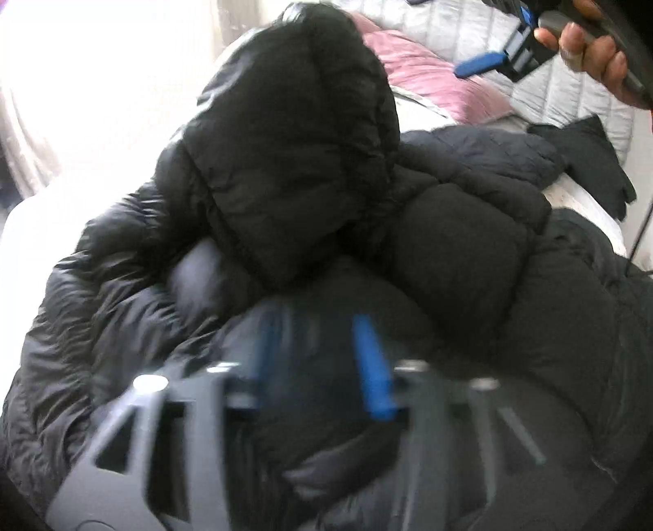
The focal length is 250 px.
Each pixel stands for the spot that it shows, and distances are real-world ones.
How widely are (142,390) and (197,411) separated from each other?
2.2cm

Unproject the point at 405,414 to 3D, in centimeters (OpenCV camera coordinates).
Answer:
(2.4, 4.2, 5.7)

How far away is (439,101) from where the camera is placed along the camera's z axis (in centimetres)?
56.8

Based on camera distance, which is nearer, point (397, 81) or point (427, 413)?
point (427, 413)

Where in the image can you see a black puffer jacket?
[449, 253]

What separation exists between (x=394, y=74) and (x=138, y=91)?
2.000 meters

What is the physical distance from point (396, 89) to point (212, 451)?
0.906m

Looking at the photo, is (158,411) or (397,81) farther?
(397,81)

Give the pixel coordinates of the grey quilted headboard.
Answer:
(571, 97)

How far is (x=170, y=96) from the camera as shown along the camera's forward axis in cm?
151.8

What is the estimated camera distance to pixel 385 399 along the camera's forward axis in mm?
63

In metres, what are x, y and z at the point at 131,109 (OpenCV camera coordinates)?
(-1.546, -1.262, 1.352)

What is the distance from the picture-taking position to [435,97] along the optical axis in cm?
57.5

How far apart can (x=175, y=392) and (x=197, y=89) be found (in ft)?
7.966

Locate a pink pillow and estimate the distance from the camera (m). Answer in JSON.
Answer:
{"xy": [429, 77], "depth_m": 0.597}

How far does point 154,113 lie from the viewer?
4.968 ft

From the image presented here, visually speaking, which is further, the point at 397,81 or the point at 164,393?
the point at 397,81

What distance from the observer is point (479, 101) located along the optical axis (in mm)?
560

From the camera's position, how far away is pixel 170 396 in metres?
0.055

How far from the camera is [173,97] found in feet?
5.060
